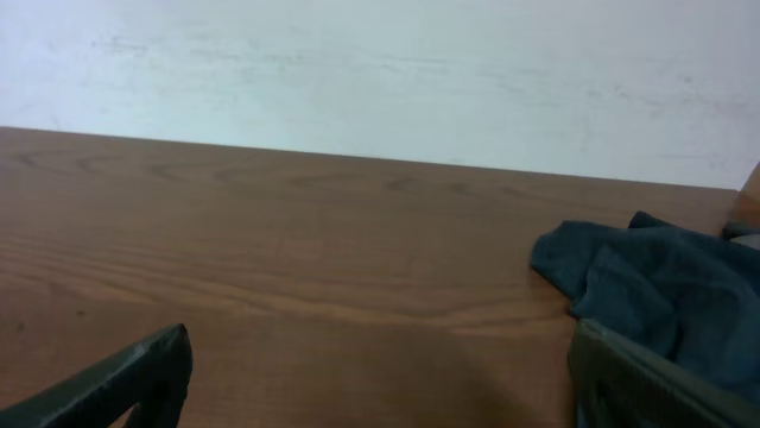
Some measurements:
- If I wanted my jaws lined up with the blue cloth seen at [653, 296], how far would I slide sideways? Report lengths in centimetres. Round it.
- Right 21 cm.
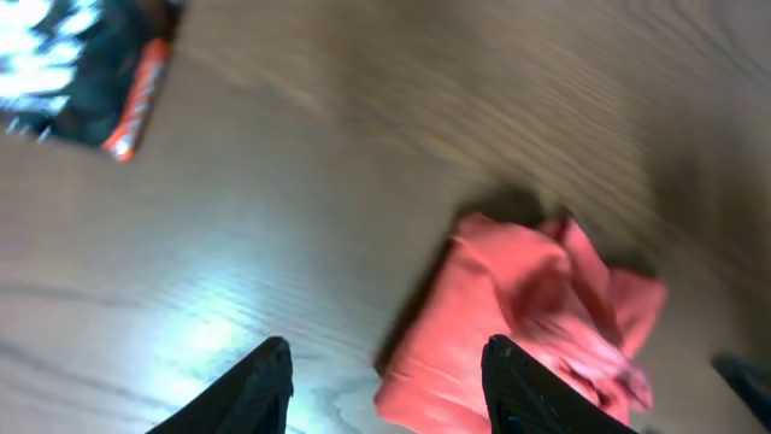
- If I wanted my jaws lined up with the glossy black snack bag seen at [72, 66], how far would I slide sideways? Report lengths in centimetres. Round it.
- Left 18 cm.
